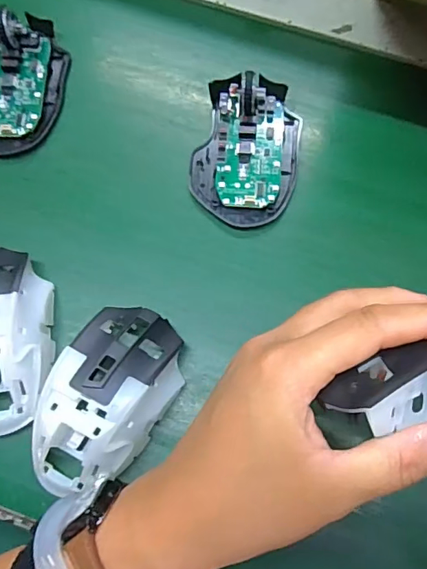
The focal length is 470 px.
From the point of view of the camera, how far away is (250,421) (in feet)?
0.53

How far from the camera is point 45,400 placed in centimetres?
26.2

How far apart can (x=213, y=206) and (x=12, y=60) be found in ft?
0.62

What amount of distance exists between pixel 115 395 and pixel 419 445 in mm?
163

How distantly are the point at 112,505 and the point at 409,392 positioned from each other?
12.8 centimetres

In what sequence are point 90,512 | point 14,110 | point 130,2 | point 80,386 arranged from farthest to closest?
1. point 130,2
2. point 14,110
3. point 80,386
4. point 90,512

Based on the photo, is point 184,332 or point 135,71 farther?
point 135,71

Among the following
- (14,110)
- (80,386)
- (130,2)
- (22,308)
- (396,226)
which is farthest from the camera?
(130,2)

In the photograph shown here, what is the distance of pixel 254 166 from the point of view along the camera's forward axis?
336 millimetres

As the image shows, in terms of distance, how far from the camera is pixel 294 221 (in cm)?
32.3

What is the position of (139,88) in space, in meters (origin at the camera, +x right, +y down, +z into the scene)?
(-0.054, -0.146, 0.377)

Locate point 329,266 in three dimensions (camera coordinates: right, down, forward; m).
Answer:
(0.077, -0.011, 0.308)

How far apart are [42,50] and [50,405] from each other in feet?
0.89

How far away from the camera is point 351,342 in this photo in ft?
0.54

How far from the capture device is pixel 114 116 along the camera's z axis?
0.37 meters

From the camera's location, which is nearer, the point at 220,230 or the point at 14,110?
the point at 220,230

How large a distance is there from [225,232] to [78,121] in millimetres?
142

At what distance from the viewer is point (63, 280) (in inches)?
12.64

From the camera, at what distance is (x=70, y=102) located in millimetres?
373

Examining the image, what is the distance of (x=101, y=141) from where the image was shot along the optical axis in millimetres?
363

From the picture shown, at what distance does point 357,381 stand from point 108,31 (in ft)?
1.15

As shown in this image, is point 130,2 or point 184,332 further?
point 130,2

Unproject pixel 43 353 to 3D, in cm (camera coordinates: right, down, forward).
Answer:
(-10.2, 4.3, 29.1)
